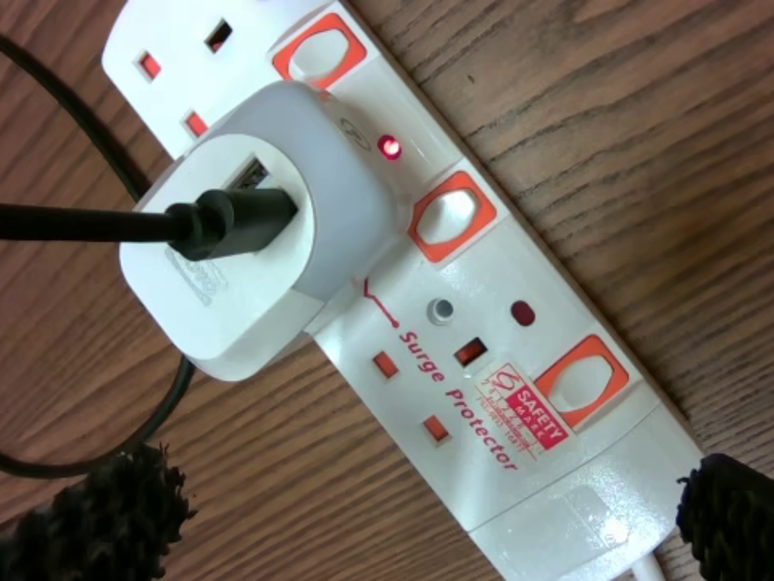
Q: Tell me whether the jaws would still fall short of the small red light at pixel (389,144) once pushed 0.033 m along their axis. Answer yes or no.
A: Yes.
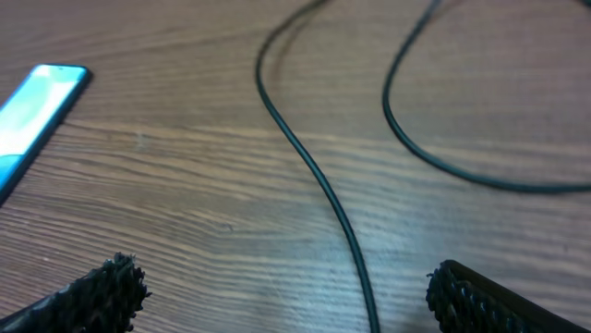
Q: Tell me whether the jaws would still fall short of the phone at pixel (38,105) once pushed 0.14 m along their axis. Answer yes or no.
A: Yes.
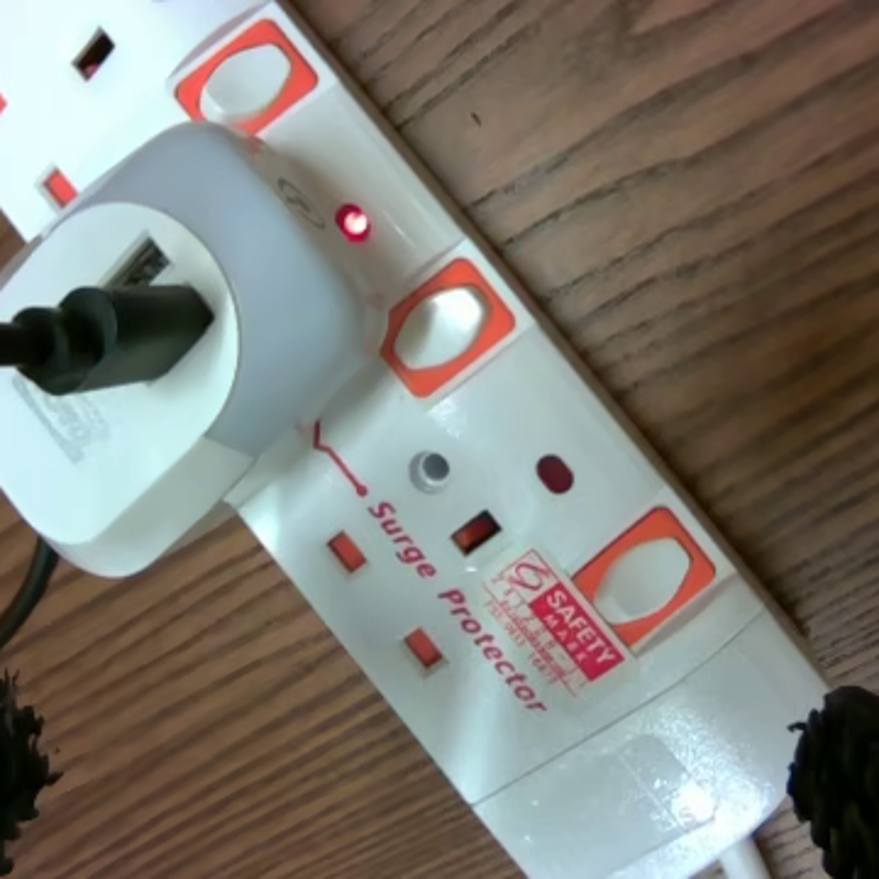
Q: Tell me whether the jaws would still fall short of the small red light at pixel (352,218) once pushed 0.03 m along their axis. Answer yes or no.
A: Yes.
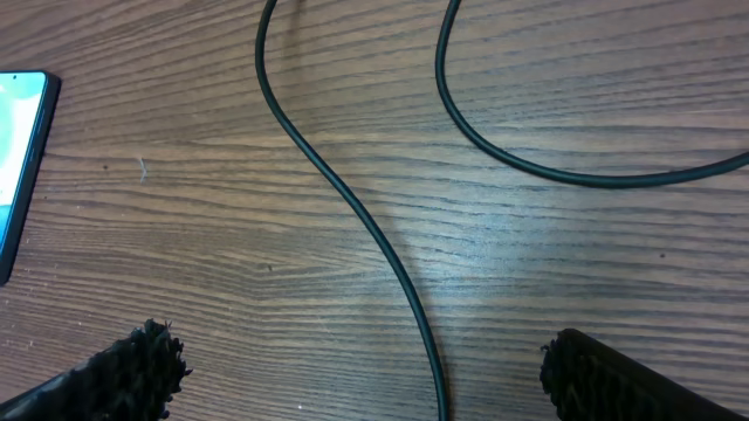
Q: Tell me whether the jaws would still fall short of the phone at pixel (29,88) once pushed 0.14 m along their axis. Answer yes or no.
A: Yes.
